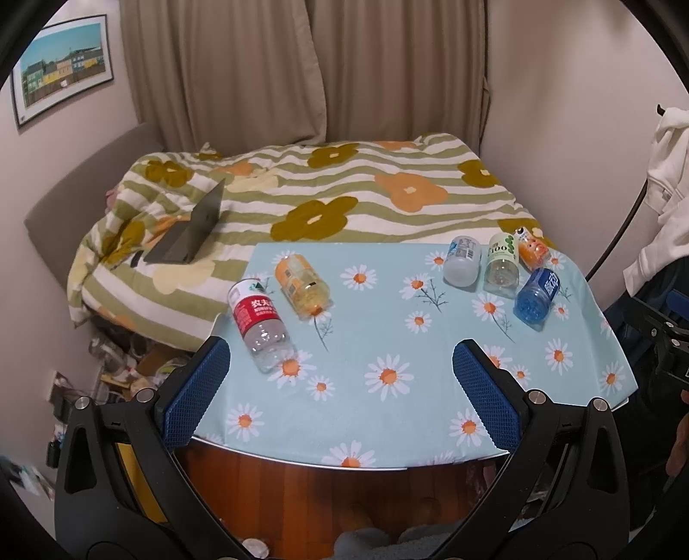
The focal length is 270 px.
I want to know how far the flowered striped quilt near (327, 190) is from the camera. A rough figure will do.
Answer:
Roughly 101 cm.
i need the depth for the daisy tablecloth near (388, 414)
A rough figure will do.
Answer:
Roughly 29 cm.
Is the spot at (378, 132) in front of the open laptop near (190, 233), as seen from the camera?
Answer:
No.
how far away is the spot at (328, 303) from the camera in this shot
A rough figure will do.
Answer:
Roughly 42 cm.
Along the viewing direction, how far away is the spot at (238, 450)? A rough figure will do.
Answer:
Roughly 25 cm.
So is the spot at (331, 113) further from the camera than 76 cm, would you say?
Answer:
Yes.
